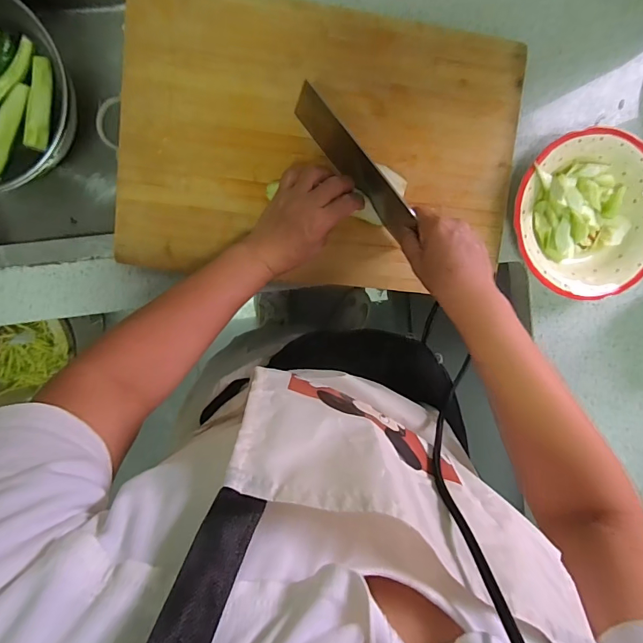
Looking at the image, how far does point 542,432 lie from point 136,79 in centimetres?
52.9

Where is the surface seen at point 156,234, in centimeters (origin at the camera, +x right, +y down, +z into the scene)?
(-18.7, -10.1, 48.3)

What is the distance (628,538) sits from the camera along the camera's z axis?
29.0 centimetres

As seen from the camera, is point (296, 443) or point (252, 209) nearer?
point (296, 443)

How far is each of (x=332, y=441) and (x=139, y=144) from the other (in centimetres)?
39.4

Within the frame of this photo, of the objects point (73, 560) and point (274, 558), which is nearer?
point (73, 560)

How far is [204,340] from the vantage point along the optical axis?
16.22 inches

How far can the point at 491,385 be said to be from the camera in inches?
14.82

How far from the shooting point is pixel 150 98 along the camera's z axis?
1.484 feet

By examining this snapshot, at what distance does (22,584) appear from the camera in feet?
0.541

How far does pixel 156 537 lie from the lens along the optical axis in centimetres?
20.1

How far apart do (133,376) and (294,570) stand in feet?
0.694

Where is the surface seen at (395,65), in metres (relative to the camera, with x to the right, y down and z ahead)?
(0.086, -0.295, 0.461)

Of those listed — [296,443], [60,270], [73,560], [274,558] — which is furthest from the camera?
[60,270]

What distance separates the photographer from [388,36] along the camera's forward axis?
45.7cm

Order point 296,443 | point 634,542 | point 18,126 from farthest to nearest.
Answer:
point 18,126, point 634,542, point 296,443

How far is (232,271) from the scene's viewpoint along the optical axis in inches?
16.52

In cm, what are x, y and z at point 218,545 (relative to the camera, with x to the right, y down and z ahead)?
(-4.4, 9.6, 19.4)

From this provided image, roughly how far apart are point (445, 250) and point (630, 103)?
38.7 centimetres

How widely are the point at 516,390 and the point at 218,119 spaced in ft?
1.362

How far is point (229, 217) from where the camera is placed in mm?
489

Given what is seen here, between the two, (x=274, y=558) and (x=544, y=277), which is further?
(x=544, y=277)

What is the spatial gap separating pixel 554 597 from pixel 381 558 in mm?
96
